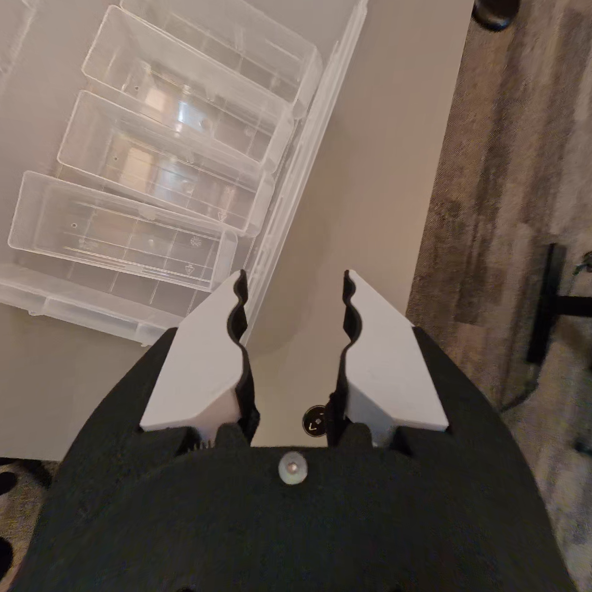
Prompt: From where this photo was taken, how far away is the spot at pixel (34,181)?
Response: It's roughly 19.7 cm from the lens.

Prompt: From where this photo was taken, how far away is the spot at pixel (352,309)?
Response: It's roughly 10.2 cm from the lens.

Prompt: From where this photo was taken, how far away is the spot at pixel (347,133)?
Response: It's roughly 26.2 cm from the lens.

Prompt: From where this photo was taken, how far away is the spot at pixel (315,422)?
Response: It's roughly 26.8 cm from the lens.

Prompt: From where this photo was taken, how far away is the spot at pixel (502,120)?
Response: It's roughly 107.5 cm from the lens.

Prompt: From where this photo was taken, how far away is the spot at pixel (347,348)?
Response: It's roughly 8.2 cm from the lens.

